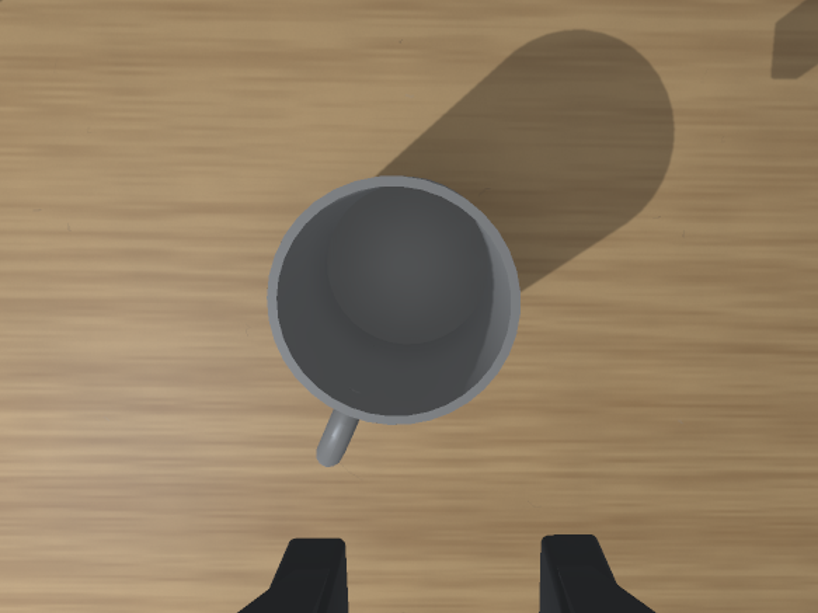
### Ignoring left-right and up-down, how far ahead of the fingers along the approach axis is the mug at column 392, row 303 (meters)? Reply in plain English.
The remaining forward travel before the fingers are even with the mug at column 392, row 303 is 0.193m.

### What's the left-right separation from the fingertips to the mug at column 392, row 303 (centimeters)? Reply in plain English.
To line the gripper up with the mug at column 392, row 303, it needs to move 2.3cm to the left.

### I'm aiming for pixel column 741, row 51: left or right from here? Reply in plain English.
Aligning the TCP with pixel column 741, row 51 requires a shift to the right.

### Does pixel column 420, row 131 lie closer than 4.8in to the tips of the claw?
no

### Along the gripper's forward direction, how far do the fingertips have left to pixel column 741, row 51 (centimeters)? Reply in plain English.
Depth-wise, along the approach, pixel column 741, row 51 lies in front of the fingers by 19.7cm.

